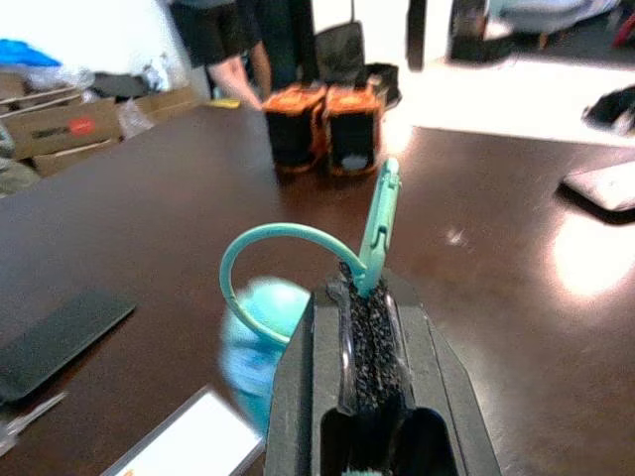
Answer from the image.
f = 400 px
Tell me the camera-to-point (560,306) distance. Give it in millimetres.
about 298 mm
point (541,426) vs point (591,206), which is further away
point (591,206)
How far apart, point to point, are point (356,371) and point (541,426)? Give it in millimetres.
about 212 mm
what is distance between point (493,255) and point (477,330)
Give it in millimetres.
about 93 mm
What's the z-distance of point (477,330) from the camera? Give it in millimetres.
about 288 mm
